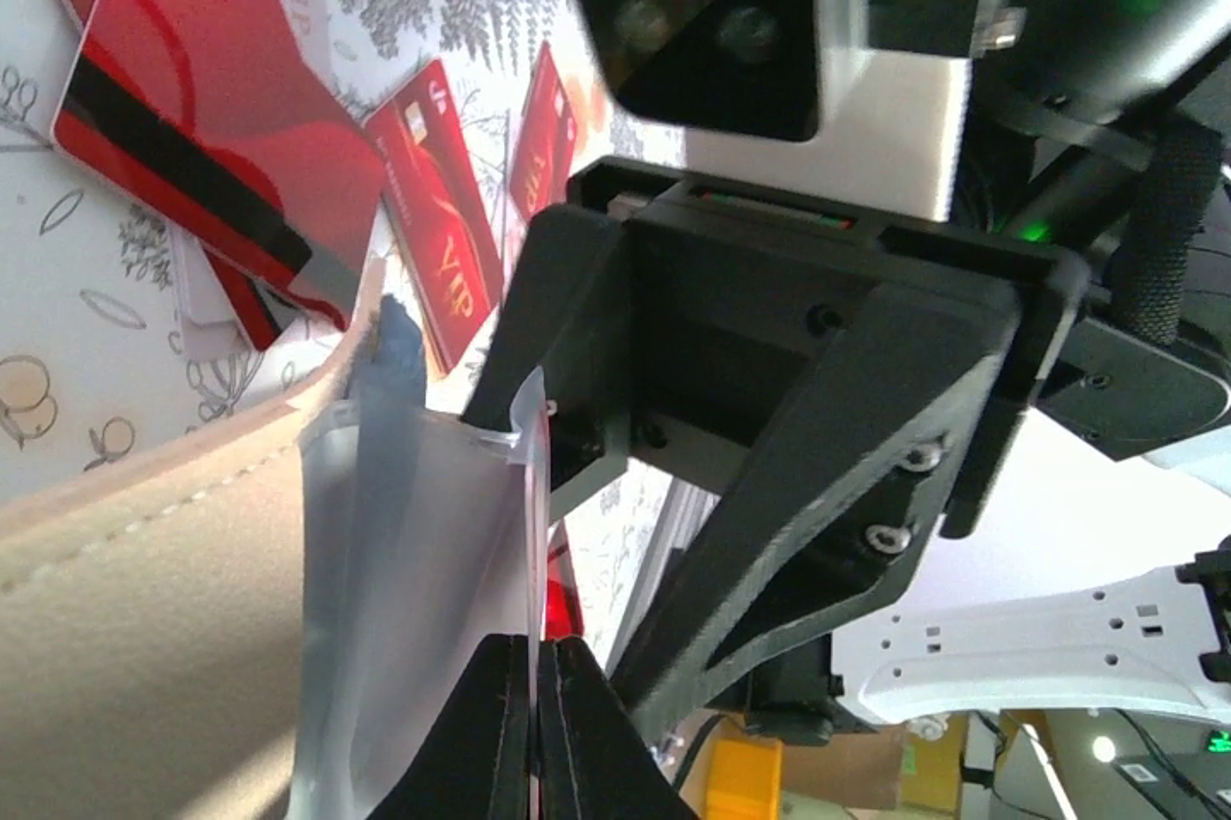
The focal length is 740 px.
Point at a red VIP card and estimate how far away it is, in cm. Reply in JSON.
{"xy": [435, 200], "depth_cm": 23.7}
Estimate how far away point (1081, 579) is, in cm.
72.3
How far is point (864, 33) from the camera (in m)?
0.105
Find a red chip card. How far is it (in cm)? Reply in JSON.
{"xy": [202, 118], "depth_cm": 14.6}
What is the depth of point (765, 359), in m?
0.149
